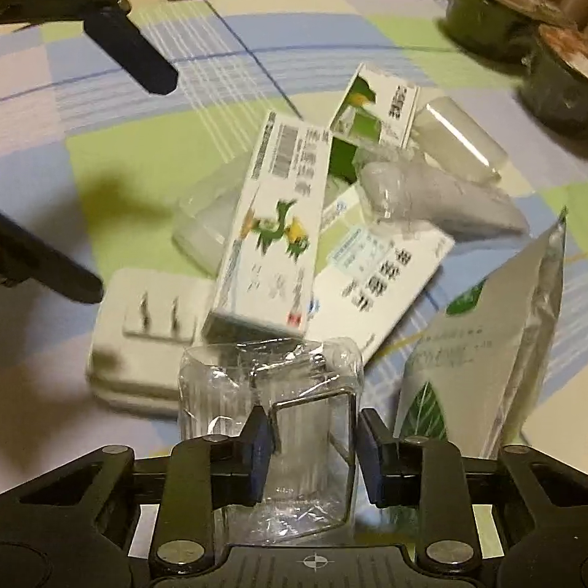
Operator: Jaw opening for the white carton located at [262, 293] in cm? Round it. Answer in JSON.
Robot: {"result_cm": 4}
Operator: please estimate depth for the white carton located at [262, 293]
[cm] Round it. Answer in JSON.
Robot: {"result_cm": 18}
